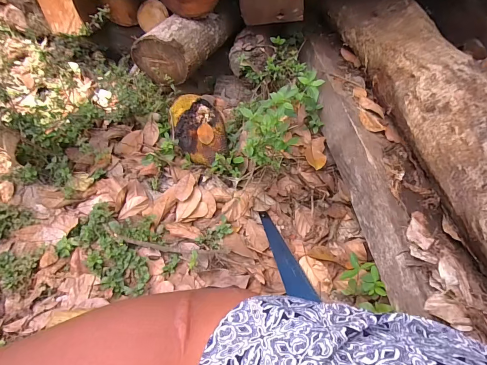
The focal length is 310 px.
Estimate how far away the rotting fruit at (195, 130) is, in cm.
107.9
